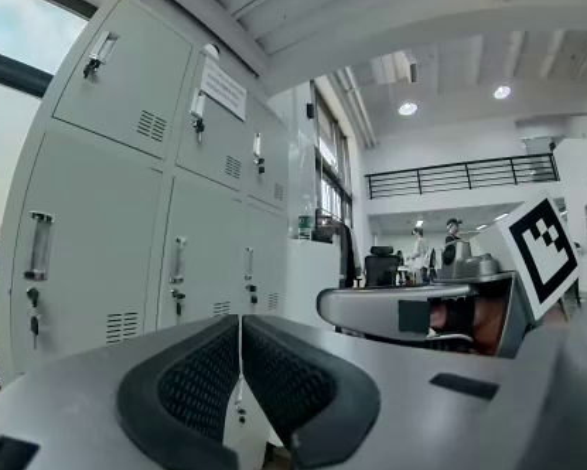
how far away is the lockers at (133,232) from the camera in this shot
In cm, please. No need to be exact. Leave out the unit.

35

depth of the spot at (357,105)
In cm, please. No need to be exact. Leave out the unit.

503

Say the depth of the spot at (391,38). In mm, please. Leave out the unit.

1149

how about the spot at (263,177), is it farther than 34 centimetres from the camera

Yes.

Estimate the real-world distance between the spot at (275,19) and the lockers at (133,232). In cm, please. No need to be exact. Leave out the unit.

185

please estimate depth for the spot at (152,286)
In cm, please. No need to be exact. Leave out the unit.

39

